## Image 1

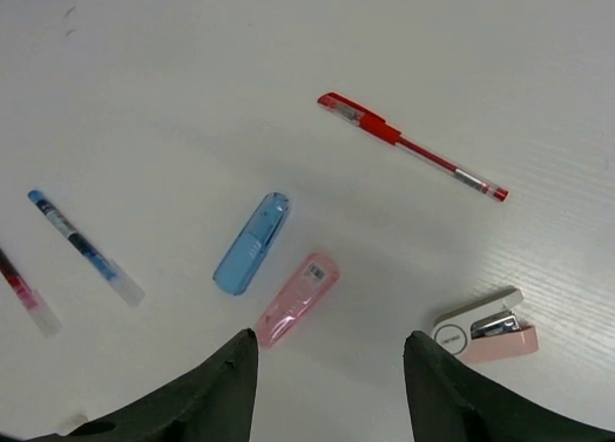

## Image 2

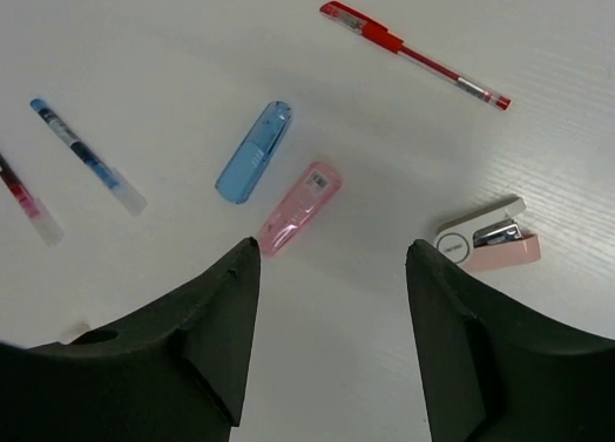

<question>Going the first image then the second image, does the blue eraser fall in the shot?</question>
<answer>no</answer>
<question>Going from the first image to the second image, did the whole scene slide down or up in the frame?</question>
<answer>up</answer>
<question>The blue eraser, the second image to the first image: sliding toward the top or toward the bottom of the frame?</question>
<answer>toward the bottom</answer>
